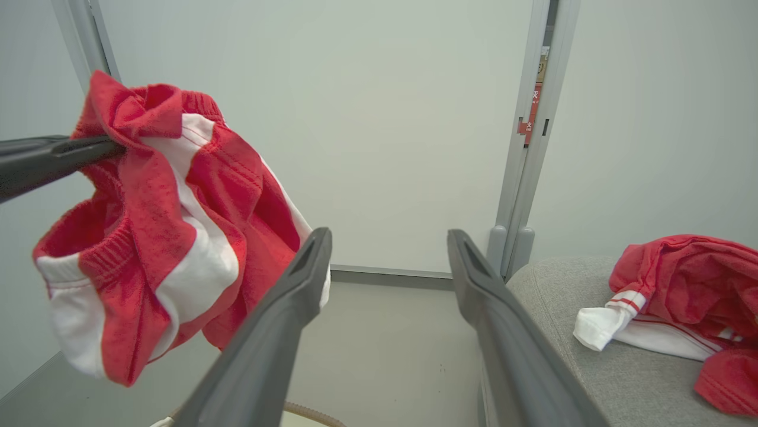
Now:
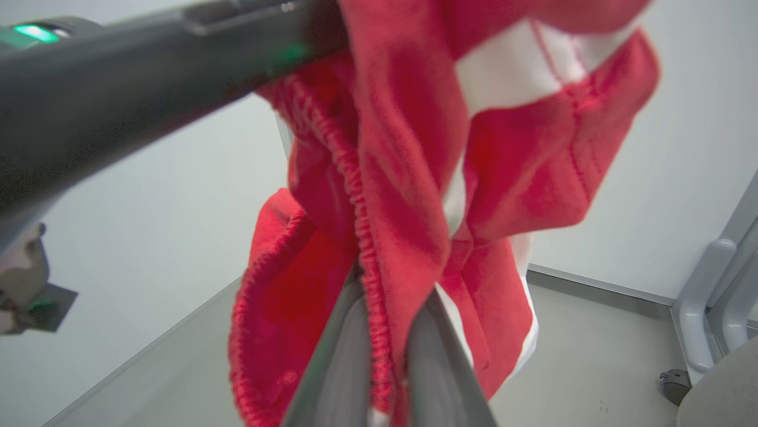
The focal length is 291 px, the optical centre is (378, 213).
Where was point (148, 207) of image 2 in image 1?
out of view
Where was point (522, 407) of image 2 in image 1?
[383, 388]
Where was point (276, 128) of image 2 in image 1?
hidden
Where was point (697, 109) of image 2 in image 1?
[461, 139]
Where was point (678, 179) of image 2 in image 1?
[462, 188]
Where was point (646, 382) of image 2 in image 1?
[471, 341]
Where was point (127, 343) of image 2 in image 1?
out of view
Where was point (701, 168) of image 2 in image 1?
[473, 178]
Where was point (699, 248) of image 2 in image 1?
[486, 235]
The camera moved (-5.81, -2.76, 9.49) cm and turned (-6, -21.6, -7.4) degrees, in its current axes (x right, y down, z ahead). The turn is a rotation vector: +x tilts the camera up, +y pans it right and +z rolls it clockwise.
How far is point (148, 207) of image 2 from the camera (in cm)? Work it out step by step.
Match in image 1: out of view, so can't triangulate
Estimated depth: about 54.3 cm
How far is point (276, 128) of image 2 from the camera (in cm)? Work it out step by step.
Match in image 1: hidden, so can't triangulate
Estimated depth: about 75.1 cm
